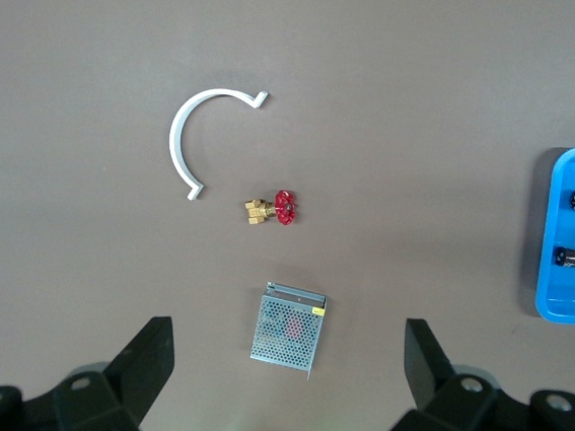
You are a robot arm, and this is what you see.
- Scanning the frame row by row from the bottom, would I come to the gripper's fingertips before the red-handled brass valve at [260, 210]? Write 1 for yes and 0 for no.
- 1.
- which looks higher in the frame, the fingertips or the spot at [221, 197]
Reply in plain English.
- The spot at [221, 197] is higher in the frame.
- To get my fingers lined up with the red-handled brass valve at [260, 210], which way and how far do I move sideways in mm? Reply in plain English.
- Estimate: 71 millimeters left.
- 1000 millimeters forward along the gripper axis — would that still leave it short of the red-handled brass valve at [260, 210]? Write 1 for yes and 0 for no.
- 0
